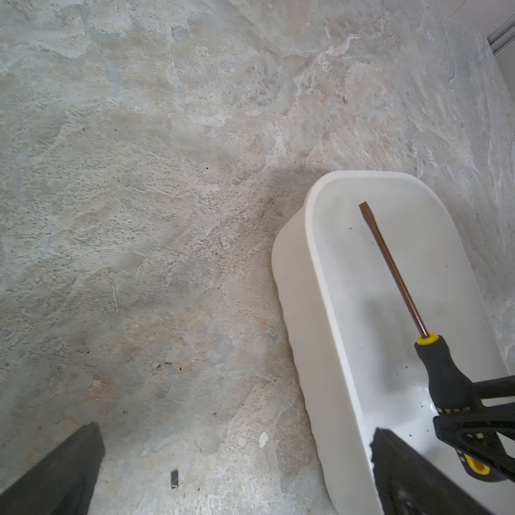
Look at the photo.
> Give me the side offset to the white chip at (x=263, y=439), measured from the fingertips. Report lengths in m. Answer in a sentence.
Lining my fingers up with the white chip at (x=263, y=439) takes a sideways move of 0.013 m to the right.
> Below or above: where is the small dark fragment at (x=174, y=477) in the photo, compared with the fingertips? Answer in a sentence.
In the photo, the small dark fragment at (x=174, y=477) is below the fingertips.
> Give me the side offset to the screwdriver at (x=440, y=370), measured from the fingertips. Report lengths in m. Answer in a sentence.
Lining my fingers up with the screwdriver at (x=440, y=370) takes a sideways move of 0.138 m to the right.
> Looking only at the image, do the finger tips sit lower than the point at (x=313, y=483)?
No.
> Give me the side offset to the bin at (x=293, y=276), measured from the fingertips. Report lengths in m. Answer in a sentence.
Lining my fingers up with the bin at (x=293, y=276) takes a sideways move of 0.034 m to the right.
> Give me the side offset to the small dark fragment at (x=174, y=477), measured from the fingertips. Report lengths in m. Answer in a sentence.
Lining my fingers up with the small dark fragment at (x=174, y=477) takes a sideways move of 0.043 m to the left.
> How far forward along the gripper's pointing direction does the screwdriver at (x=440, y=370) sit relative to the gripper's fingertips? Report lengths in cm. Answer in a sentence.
The approach-axis offset between the TCP and the screwdriver at (x=440, y=370) is 8.6 cm.
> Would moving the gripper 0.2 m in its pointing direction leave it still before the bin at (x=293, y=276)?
no
